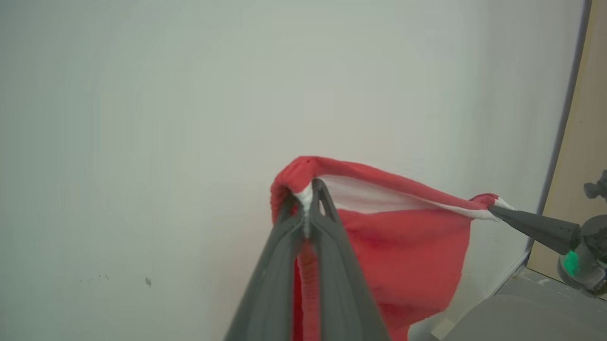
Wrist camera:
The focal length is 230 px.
**Is the pale wall at x=142, y=119 more remote from the camera than the point at x=256, y=62?**
no

**What's the depth to the point at x=331, y=78? Tell me briefly.**
Depth: 11.0 inches.

**Find the depth of the point at x=89, y=253. Tell me briefly.**
Maybe 7.4 inches.

**I need to know: is the point at x=194, y=194 over 20 inches from the camera?**
no

**Please tell me the depth of the point at x=137, y=302 as seen from the camera. Tell me briefly.**
Estimated at 8.5 inches.

**Estimate depth: the point at x=318, y=100. Tell me briefly.**
About 10.8 inches from the camera.

**Depth of the point at x=269, y=104 from the viewer? Answer in a sentence.**
The point at x=269, y=104 sits about 9.5 inches away.

